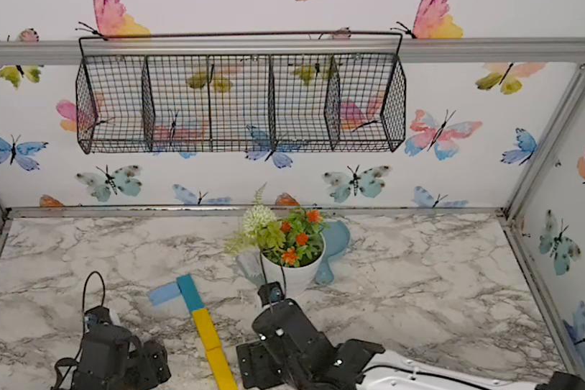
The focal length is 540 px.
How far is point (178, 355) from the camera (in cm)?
100.8
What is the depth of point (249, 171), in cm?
119.0
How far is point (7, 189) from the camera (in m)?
1.222
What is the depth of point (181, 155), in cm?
116.9
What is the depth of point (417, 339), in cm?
103.2
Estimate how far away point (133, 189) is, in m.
1.239
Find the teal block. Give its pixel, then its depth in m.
(186, 283), 1.111 m
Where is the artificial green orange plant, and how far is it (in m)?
(292, 239), 0.983 m
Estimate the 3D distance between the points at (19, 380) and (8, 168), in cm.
47.3
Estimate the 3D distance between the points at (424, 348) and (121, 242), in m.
0.657
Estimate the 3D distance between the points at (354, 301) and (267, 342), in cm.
45.3
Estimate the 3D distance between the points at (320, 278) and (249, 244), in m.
0.166
